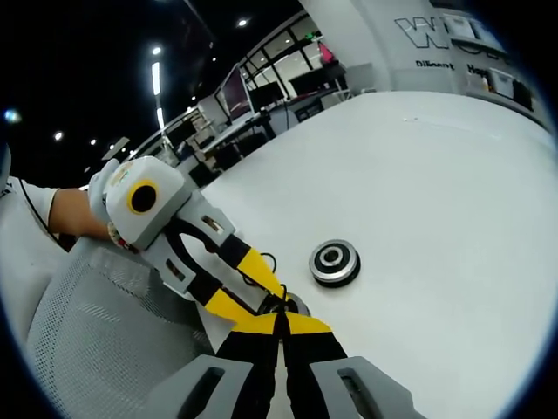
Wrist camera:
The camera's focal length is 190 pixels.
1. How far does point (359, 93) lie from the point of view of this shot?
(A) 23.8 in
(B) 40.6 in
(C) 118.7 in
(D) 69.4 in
D
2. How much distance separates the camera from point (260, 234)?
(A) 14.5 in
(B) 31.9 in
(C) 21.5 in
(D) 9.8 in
D
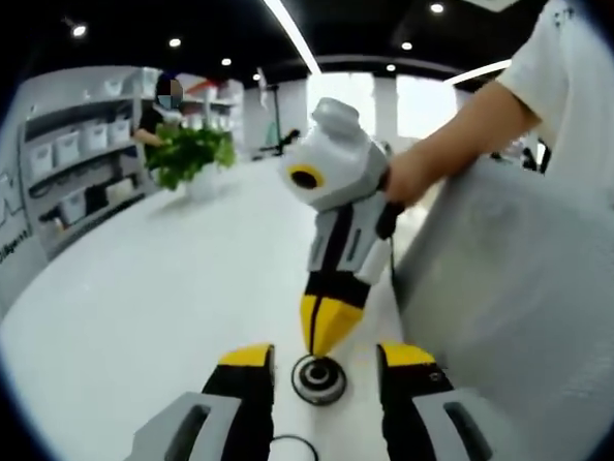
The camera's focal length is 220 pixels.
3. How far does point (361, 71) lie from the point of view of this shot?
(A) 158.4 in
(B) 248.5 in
A
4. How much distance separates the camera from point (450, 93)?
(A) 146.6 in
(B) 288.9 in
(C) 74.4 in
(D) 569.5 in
A
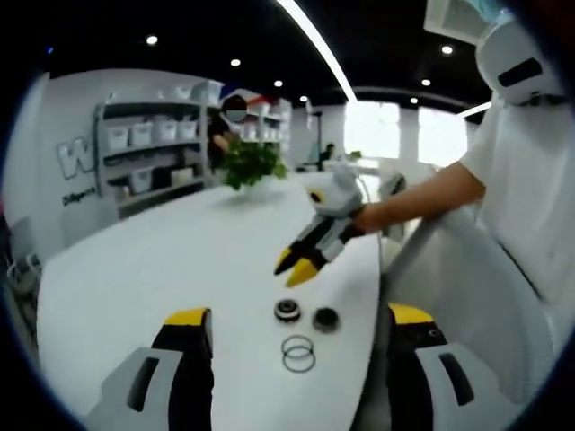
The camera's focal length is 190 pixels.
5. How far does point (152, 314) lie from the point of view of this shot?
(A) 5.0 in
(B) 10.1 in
B
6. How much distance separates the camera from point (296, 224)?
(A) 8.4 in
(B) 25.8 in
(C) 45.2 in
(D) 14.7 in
B
